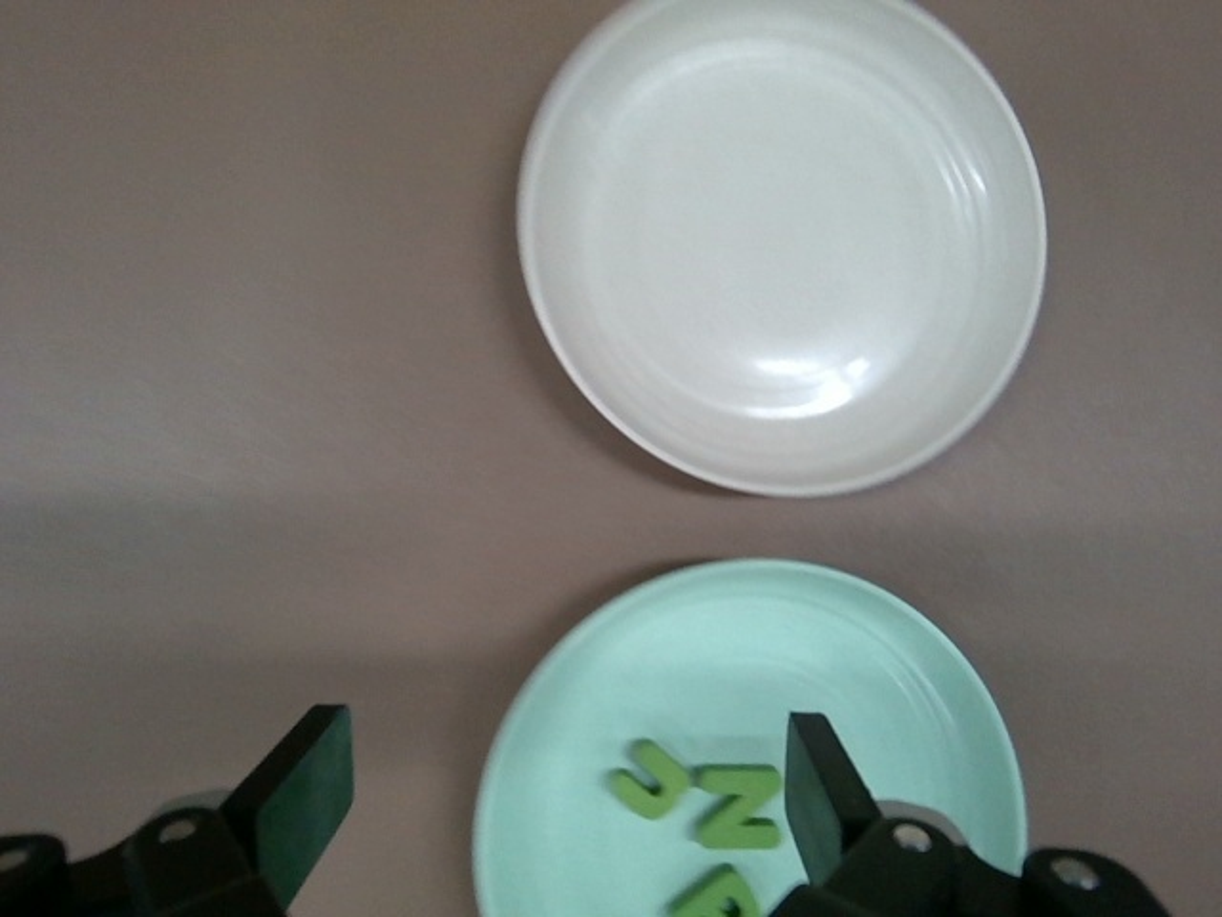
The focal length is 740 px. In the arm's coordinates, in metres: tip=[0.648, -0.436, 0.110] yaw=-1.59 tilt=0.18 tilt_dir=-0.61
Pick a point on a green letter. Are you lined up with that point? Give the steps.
Green letter: at (732, 826)
Spot straight below the gripper: (561, 661)
Offset right in the image ~ 0.063 m
Offset up in the image ~ -0.067 m
Image right, in the arm's axes = (cos(yaw), sin(yaw)) = (cos(-1.59), sin(-1.59)) = (-0.019, -1.000)
Image up, in the arm's axes = (-sin(yaw), cos(yaw)) = (1.000, -0.019)
Move = offset right * image right + offset up * image up = 0.063 * (-0.019, -1.000) + (-0.067) * (1.000, -0.019) = (-0.068, -0.062) m
New position = tip + move = (0.648, -0.436) + (-0.068, -0.062) = (0.580, -0.498) m
Length of the move = sqrt((-0.068)**2 + (-0.062)**2) = 0.092 m
Lined up (within 0.02 m)? 0.092 >= 0.02, so no
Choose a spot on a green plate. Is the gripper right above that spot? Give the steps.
Green plate: at (697, 663)
Spot straight below the gripper: (561, 661)
Offset right in the image ~ 0.051 m
Offset up in the image ~ -0.006 m
Image right, in the arm's axes = (cos(yaw), sin(yaw)) = (cos(-1.59), sin(-1.59)) = (-0.019, -1.000)
Image up, in the arm's axes = (-sin(yaw), cos(yaw)) = (1.000, -0.019)
Move = offset right * image right + offset up * image up = 0.051 * (-0.019, -1.000) + (-0.006) * (1.000, -0.019) = (-0.007, -0.051) m
New position = tip + move = (0.648, -0.436) + (-0.007, -0.051) = (0.641, -0.487) m
Length of the move = sqrt((-0.007)**2 + (-0.051)**2) = 0.051 m
Lined up (within 0.02 m)? 0.051 >= 0.02, so no
